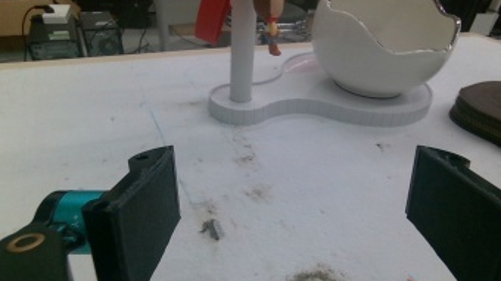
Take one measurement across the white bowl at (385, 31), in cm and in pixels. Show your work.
Actual size ≈ 12.8 cm
Opposite edges: (313, 41), (454, 41)
Apparent size = 454 - 313 = 141 px
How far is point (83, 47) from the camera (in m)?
1.38
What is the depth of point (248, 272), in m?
0.17
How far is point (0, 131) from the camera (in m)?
0.25
